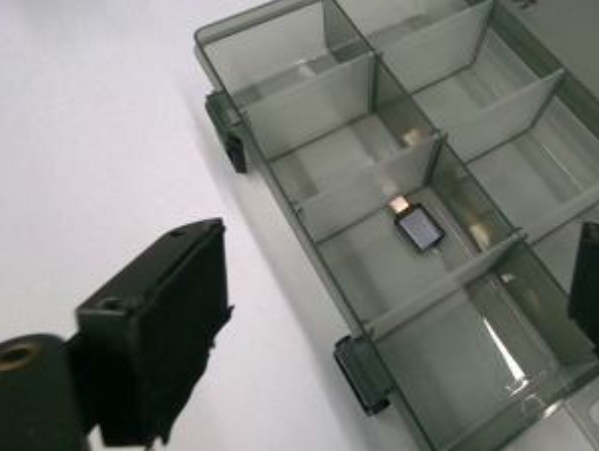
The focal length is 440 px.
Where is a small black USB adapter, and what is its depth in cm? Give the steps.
Location: (419, 228)
Opposite edges: (393, 201), (435, 242)
Span in pixels = sqrt((435 - 393)^2 + (242 - 201)^2) = 59 px
Actual span: about 2.6 cm
Depth = focal length * actual span / span in pixels = 440 * 2.6 / 59 = 19.4 cm
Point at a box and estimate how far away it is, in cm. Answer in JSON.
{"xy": [491, 29], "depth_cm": 21.4}
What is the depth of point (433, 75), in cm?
22.3
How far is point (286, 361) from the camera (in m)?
0.173
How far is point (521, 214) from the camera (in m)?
0.199
